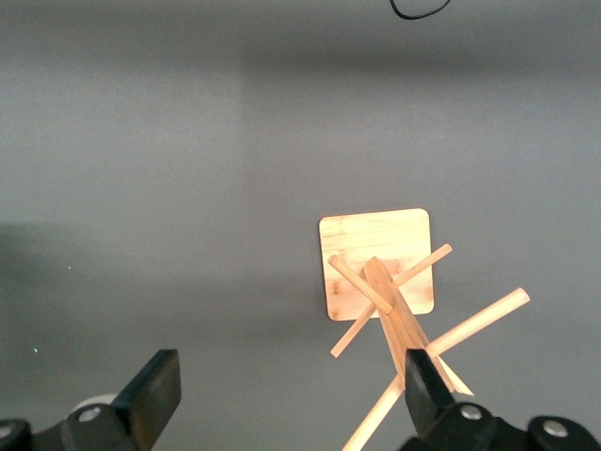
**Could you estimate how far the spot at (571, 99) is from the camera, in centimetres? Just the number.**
53.5

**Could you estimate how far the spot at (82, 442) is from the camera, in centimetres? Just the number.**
9.4

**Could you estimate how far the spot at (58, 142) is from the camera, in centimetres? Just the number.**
59.6

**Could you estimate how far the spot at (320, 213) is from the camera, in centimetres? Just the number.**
58.1

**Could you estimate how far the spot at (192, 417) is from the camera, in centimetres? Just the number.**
63.7

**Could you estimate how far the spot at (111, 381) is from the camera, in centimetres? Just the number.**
63.9

